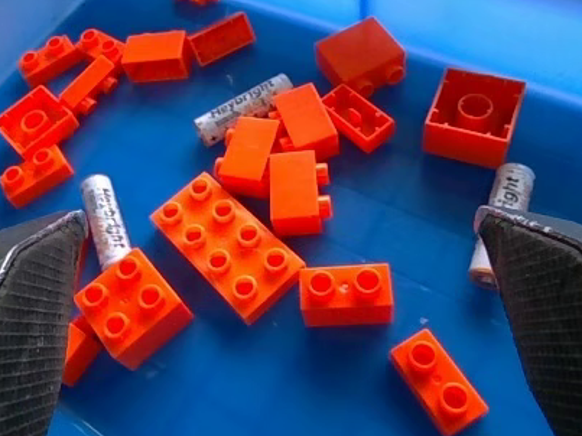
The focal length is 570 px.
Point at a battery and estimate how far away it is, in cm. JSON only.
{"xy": [254, 103], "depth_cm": 24.2}
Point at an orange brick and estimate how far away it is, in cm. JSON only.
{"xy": [213, 230], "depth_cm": 21.1}
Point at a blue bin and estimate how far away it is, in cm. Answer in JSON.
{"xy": [270, 425], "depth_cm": 18.3}
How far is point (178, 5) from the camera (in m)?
0.301
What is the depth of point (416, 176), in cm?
21.7
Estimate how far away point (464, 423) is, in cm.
16.5
